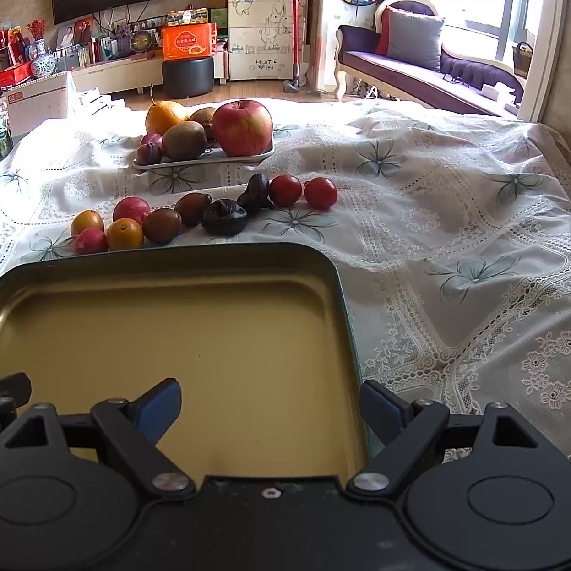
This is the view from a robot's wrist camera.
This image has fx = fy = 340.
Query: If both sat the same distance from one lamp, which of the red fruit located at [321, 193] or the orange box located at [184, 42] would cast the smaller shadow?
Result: the red fruit
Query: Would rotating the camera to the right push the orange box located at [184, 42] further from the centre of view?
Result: yes
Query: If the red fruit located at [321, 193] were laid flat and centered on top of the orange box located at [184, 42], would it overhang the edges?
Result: no
